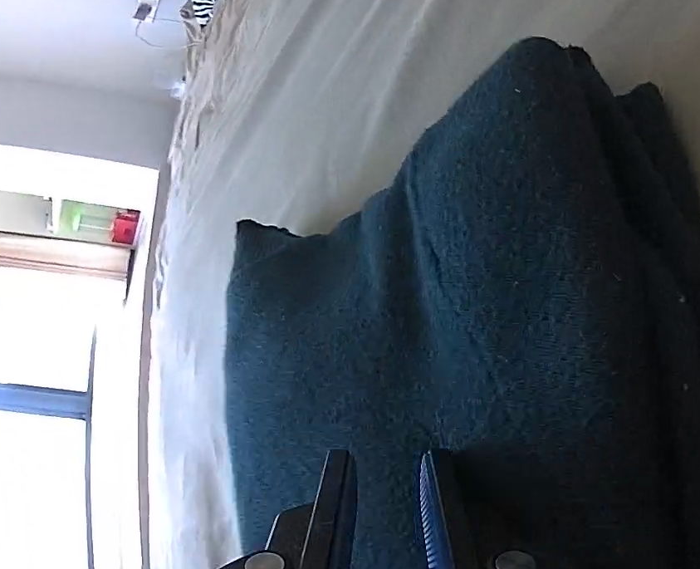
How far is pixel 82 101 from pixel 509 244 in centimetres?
253.1

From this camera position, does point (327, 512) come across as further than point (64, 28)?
No

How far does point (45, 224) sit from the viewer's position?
257.0 cm

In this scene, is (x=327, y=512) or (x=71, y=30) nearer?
(x=327, y=512)

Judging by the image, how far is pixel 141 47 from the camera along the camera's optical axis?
6.477 ft

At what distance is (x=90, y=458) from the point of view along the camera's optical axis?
8.110 ft

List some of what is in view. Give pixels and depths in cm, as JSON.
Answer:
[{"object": "garment", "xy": [482, 296], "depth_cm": 14.5}]

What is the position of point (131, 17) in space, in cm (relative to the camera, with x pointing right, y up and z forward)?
(-89.7, 110.7, 180.1)

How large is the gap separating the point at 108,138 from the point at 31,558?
7.219 feet

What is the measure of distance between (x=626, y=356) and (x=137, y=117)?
2.52m

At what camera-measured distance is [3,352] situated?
248.2cm

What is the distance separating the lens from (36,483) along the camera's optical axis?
2341 millimetres

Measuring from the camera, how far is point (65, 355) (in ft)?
8.76

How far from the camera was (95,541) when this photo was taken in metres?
2.27

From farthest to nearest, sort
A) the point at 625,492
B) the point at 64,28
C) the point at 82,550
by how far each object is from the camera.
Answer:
the point at 82,550 > the point at 64,28 > the point at 625,492

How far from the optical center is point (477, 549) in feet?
0.28

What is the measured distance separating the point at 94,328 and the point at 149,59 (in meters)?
1.57

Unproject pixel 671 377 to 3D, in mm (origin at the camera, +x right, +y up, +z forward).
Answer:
(76, -20, 105)
